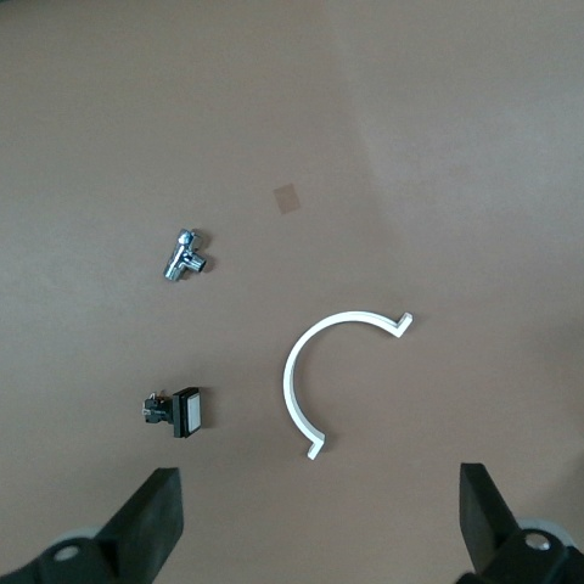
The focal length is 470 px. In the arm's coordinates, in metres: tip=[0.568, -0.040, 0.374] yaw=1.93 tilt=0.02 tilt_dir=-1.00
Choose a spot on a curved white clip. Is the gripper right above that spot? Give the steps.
Curved white clip: pixel (396, 329)
Where the gripper would land: (350, 321)
Error right in the picture ≈ 0.051 m
Error up in the picture ≈ -0.007 m
Picture right, in the arm's axes = (cos(yaw), sin(yaw)) = (cos(1.93), sin(1.93)) = (-0.352, 0.936)
Picture up, in the arm's axes = (-sin(yaw), cos(yaw)) = (-0.936, -0.352)
Move = error right × picture right + error up × picture up = 0.051 × (-0.352, 0.936) + (-0.007) × (-0.936, -0.352) = (-0.011, 0.050) m
Target = tip + move = (0.568, -0.040) + (-0.011, 0.050) = (0.557, 0.010) m
Distance to move = √((-0.011)² + 0.050²) = 0.051 m
Lined up (within 0.02 m)? 0.051 ≥ 0.02, so no
